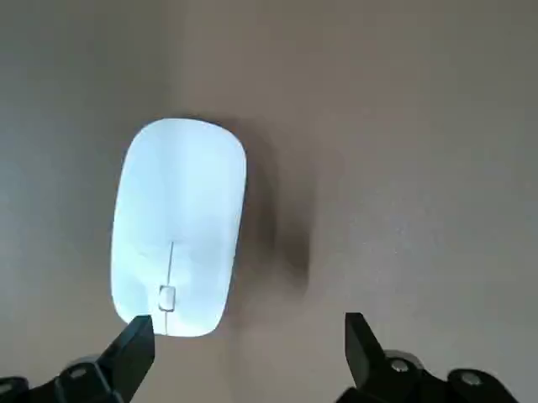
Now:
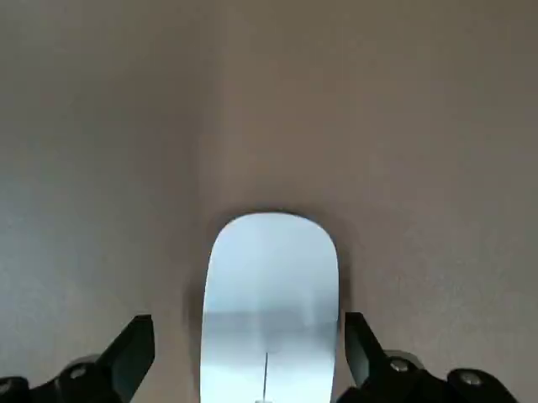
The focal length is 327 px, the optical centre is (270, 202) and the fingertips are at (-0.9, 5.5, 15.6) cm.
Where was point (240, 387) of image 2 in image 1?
[147, 270]
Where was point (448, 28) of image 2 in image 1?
out of view
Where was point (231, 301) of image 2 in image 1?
[142, 202]
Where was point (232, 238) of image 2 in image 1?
[148, 141]
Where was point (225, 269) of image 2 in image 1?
[138, 171]
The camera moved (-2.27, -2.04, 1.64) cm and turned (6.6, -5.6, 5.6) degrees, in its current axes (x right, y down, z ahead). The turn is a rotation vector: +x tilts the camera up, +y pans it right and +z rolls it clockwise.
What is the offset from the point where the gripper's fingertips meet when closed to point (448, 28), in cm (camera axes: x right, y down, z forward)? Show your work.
In image 1: out of view, so can't triangulate
Depth by eye ≈ 14.7 cm
Right of the camera ≈ 8.1 cm
Down from the camera ≈ -8.0 cm
From the fingertips = (right, down, depth) − fingertips = (8.1, -8.0, 14.7) − (-0.9, 5.5, 15.6) = (9.0, -13.5, -0.9) cm
If I closed now, would that point be between the fingertips? no
